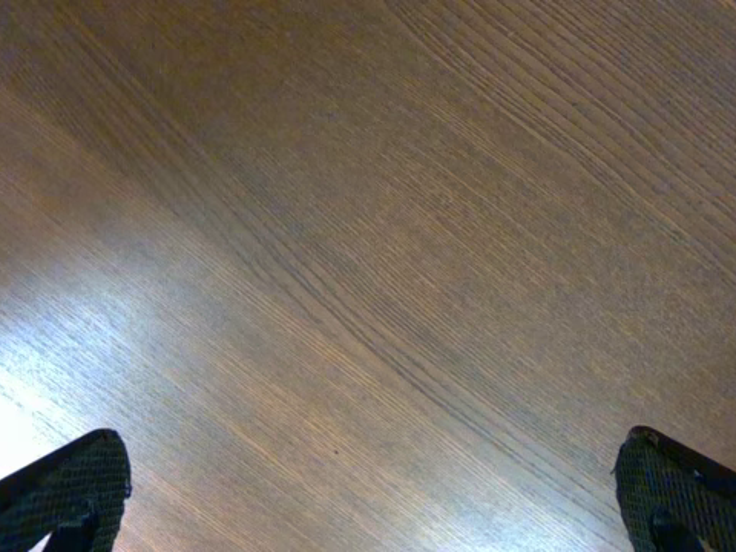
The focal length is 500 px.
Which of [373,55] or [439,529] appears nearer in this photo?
[373,55]

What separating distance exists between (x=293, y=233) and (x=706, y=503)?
10.46 inches

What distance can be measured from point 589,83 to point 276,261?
208mm

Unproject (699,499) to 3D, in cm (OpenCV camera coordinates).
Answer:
(4.9, 3.3, 7.1)

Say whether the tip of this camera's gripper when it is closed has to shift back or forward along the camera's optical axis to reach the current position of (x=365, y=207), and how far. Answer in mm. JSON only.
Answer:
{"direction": "forward", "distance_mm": 205}

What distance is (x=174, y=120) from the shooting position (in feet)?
1.017

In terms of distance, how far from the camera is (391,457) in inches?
12.98

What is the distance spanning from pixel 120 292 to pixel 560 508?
0.324 meters

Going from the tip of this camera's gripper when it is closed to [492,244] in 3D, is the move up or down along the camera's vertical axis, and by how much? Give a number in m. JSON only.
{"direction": "up", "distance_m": 0.053}

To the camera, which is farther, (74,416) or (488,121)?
(74,416)

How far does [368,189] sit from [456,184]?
0.052 m

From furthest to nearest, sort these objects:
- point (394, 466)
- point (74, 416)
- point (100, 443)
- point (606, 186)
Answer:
point (74, 416), point (394, 466), point (606, 186), point (100, 443)

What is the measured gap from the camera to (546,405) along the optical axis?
30.5 centimetres

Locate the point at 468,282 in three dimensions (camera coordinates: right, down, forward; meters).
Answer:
(0.060, 0.004, 0.298)

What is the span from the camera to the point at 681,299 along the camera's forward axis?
28.0 centimetres

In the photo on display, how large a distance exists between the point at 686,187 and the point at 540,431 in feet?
0.544

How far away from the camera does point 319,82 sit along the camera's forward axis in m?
0.291

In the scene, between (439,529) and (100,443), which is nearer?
(100,443)

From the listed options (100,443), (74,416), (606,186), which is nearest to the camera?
(100,443)

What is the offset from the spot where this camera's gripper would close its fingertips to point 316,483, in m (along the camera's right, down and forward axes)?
(-0.036, 0.109, 0.248)

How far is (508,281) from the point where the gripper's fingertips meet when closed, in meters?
0.218

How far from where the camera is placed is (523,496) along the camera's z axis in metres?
0.319

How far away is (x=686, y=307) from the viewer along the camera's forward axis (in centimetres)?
28.0

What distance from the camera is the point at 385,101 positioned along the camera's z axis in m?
0.287

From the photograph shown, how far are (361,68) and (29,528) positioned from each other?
26.9cm

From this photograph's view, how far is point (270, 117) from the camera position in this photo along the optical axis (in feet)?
0.982

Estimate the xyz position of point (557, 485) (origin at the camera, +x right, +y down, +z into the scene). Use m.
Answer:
(0.121, 0.134, 0.314)
